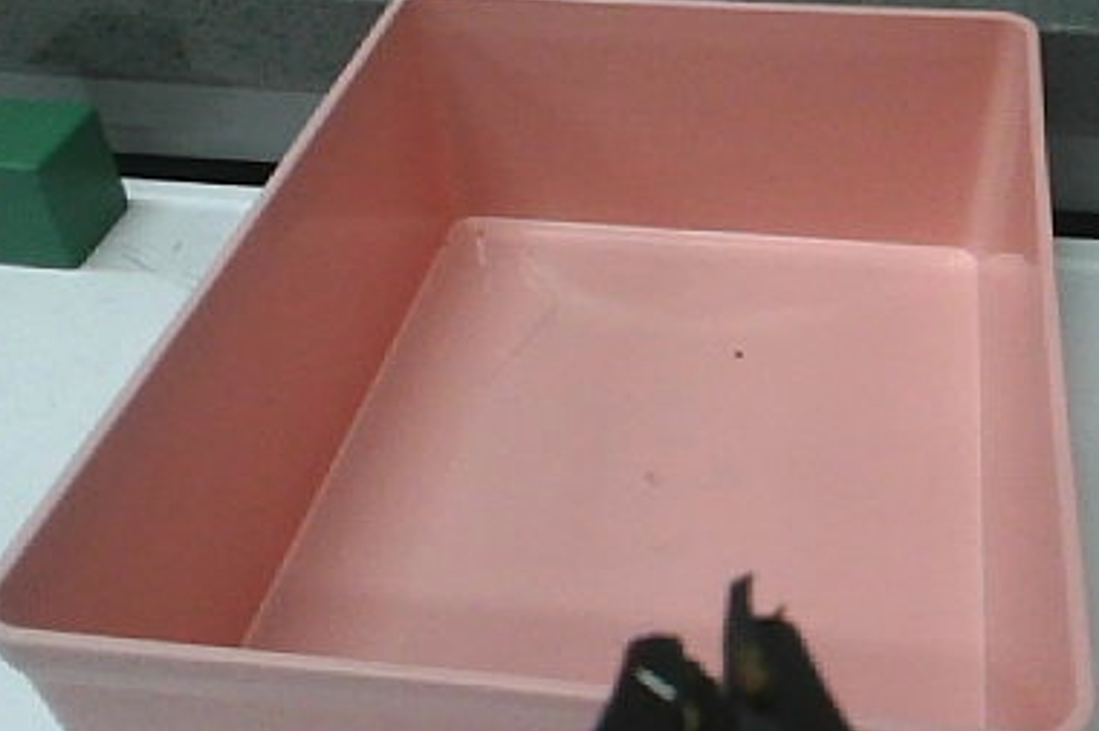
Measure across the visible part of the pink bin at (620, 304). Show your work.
True size: about 24.1 cm
Opposite edges: (88, 443), (1065, 443)
Size in pixels = 1065 - 88 = 977 px
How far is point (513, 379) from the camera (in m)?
0.52
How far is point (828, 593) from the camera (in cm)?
44.2
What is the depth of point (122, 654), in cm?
30.5
